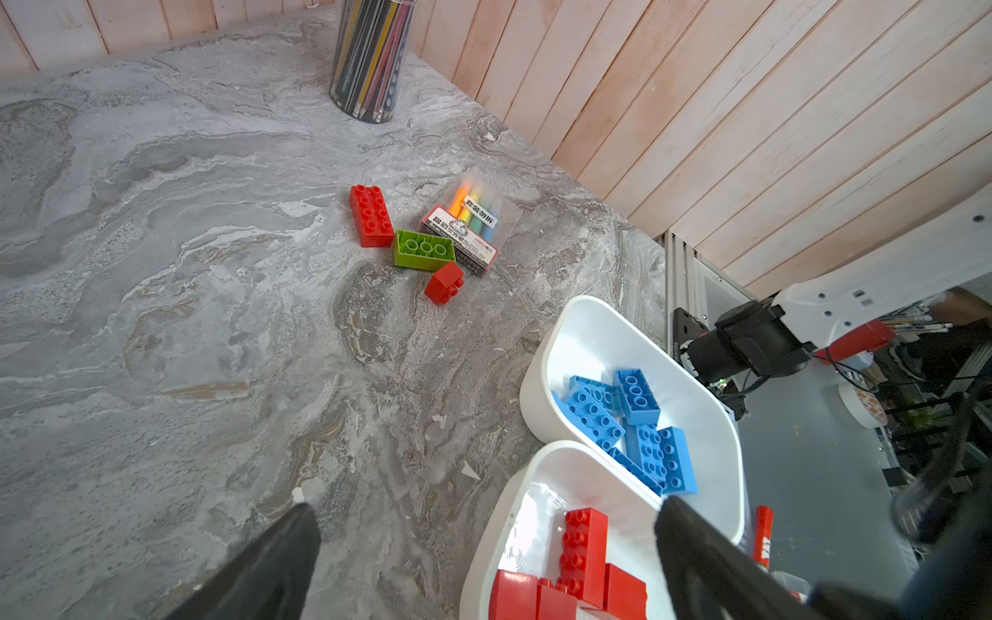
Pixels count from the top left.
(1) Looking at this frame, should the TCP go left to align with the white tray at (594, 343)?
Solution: no
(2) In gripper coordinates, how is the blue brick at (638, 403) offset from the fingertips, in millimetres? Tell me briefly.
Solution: Shift 171 mm right, 158 mm down and 237 mm forward.
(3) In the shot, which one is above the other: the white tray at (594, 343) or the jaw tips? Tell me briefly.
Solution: The white tray at (594, 343) appears above the jaw tips in the shot.
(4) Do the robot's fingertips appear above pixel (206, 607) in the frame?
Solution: Yes.
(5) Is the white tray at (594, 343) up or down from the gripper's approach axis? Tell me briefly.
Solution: It's down.
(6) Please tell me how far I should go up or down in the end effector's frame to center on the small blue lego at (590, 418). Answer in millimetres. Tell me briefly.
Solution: It's 156 mm down in the gripper's frame.
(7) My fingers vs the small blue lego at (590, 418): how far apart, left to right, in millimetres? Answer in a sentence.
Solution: The arm's lateral step to align the jaws with the small blue lego at (590, 418) is 111 mm right.
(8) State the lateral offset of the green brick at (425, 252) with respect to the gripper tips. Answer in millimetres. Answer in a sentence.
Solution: The lateral offset of the green brick at (425, 252) from the gripper fingertips is 60 mm left.
